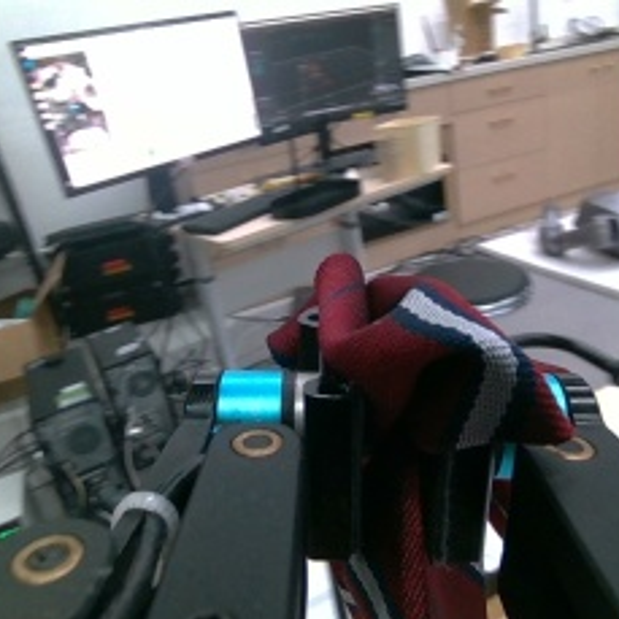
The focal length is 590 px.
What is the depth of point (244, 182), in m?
2.426
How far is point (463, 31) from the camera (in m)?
3.011
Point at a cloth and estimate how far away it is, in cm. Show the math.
Position in the image: (452, 385)
Edge pixels: (369, 455), (571, 432)
Size in the image = sqrt((571 - 369)^2 + (455 - 432)^2) = 203 px
Real size: about 2.7 cm
Depth = focal length * real size / size in the image = 590 * 2.7 / 203 = 7.8 cm
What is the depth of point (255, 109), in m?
1.715
